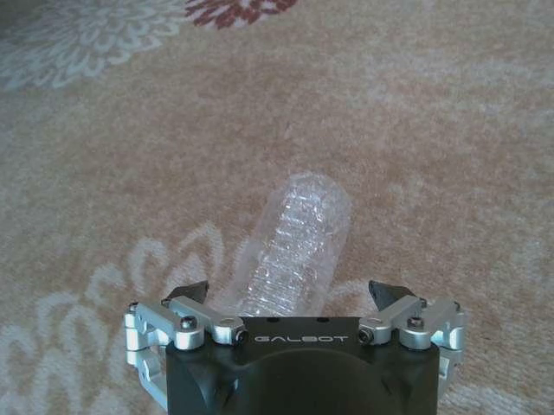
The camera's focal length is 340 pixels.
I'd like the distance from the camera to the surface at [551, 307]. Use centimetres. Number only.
22
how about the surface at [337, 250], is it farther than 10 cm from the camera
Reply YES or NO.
YES
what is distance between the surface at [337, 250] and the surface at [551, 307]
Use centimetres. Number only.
14
